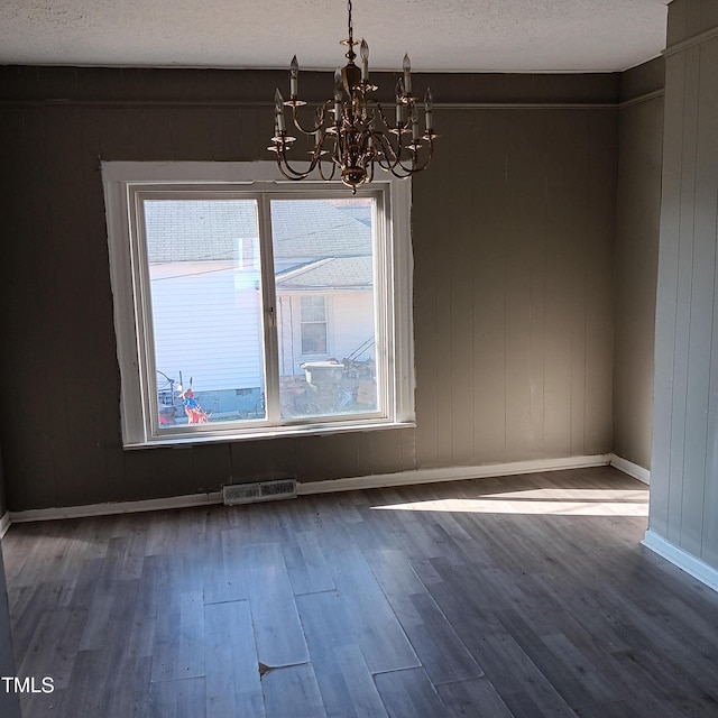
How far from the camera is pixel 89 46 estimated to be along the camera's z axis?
3.57 meters

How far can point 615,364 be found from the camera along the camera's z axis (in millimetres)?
4852

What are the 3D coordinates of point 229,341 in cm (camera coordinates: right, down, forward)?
(-81, -11, 441)

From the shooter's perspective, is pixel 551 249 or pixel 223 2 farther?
pixel 551 249

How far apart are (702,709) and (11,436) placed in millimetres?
3682

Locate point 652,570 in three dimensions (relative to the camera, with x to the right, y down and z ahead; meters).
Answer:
(1.39, 1.00, 3.34)

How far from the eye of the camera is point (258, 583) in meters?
3.32

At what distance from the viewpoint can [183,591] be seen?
128 inches

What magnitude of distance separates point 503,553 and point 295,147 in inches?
103

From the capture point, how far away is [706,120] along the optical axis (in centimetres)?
307

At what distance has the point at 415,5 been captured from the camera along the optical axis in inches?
122

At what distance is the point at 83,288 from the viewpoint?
161 inches

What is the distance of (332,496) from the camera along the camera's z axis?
4465 millimetres

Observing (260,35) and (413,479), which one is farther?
(413,479)

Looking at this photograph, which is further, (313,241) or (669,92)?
(313,241)

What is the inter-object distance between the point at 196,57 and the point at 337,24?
0.93 metres

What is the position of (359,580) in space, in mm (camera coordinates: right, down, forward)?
(3, 1043, 3330)

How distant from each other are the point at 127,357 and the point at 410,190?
1.99 meters

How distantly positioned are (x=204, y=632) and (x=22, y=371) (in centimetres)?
204

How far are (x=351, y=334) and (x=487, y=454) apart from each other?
1233 mm

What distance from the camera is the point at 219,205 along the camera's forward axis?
4309 millimetres

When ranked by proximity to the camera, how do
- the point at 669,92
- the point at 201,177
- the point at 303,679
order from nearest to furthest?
the point at 303,679 < the point at 669,92 < the point at 201,177

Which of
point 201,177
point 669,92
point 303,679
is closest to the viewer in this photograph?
point 303,679
